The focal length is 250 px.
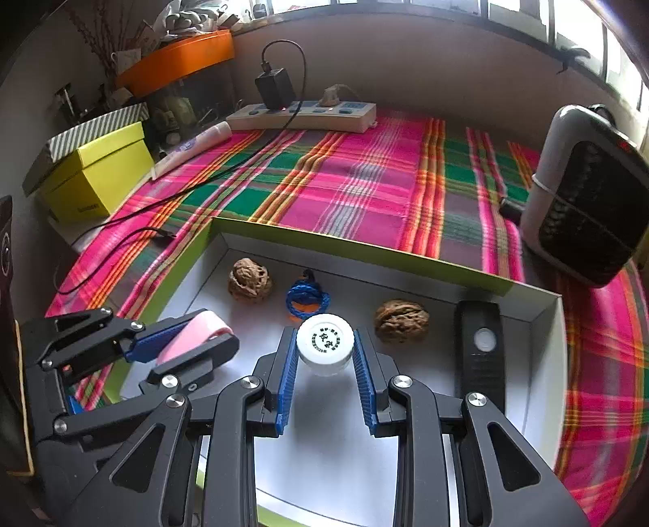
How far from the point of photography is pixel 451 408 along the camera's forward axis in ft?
0.22

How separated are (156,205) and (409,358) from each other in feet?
1.04

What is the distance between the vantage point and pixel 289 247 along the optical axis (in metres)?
0.16

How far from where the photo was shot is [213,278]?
17.6cm

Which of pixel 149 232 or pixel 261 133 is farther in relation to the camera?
pixel 261 133

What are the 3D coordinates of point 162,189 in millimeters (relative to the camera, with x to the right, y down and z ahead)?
(-220, -114, 280)

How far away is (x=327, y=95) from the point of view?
0.31 meters

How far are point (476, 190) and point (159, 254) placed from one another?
323 millimetres

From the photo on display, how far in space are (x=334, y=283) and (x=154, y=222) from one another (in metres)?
0.23

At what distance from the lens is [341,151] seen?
0.882ft

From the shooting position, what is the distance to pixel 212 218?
166mm

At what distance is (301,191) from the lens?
0.744ft

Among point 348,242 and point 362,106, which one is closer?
point 348,242

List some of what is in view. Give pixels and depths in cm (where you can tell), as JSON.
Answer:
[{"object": "white power strip", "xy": [304, 115], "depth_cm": 31.0}, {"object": "small white-capped bottle", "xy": [325, 342], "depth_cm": 10.9}, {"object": "grey heater", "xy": [588, 194]}, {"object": "black remote", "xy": [481, 348], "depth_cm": 10.3}, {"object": "shallow green-rimmed box", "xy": [365, 248], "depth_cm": 13.5}]

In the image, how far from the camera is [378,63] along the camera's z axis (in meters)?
0.33

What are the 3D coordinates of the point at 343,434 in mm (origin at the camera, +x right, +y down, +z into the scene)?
(11, 83, 108)

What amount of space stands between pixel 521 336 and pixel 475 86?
0.42 metres
